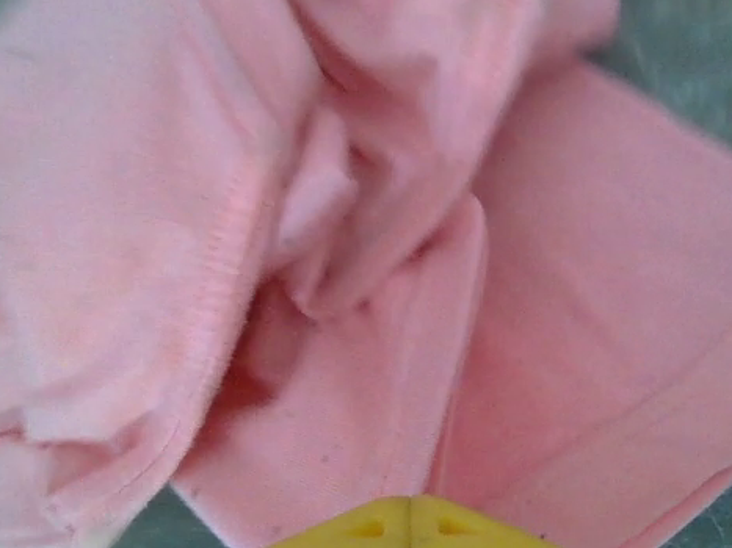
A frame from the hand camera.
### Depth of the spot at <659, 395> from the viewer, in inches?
Depth: 5.7 inches.

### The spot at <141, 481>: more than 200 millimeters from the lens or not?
No

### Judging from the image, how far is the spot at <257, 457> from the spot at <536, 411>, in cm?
Around 7.6 centimeters.

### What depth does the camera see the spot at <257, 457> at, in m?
0.167 meters.

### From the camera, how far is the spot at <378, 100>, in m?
That's 0.153 meters.

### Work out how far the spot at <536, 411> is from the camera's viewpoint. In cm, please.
Approximately 15.6 centimeters.

